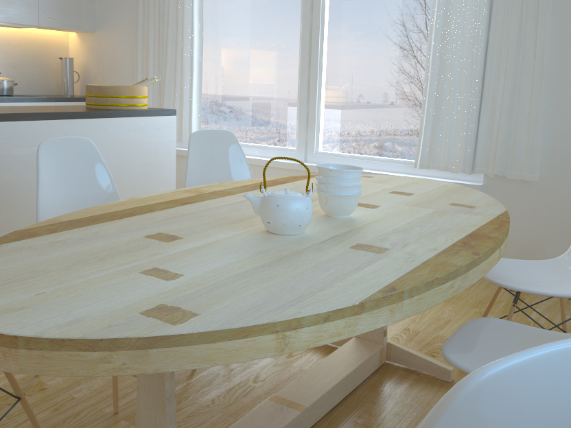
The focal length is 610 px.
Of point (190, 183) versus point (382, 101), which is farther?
point (382, 101)

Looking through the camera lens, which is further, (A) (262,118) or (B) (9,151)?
(A) (262,118)

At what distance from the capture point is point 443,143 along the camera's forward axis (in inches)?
152

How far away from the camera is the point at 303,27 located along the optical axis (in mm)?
4470

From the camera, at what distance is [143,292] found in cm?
119

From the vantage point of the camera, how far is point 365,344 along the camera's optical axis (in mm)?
2518

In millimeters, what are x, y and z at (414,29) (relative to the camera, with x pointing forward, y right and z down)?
(4046, 875, -1250)

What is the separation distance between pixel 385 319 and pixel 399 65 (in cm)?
321

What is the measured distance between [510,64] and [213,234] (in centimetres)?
263

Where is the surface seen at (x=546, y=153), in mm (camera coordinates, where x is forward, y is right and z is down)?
(3644, 1569, -362)

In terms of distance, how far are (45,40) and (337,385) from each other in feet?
15.7

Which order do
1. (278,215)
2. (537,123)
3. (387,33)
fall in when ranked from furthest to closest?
(387,33) > (537,123) > (278,215)

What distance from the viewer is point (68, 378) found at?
7.69ft

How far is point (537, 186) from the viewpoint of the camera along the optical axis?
3707mm

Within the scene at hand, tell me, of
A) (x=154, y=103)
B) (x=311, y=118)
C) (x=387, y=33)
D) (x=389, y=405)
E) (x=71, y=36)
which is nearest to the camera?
(x=389, y=405)

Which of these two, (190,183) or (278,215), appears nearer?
(278,215)

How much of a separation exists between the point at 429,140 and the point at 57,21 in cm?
346

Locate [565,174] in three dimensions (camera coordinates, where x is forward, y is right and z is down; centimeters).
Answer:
(361, 166, -24)

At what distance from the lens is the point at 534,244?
3.77 metres

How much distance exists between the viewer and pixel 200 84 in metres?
4.98

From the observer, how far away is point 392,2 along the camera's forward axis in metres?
4.10

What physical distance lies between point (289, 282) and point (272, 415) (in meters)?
0.84

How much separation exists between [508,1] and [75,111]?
2571mm
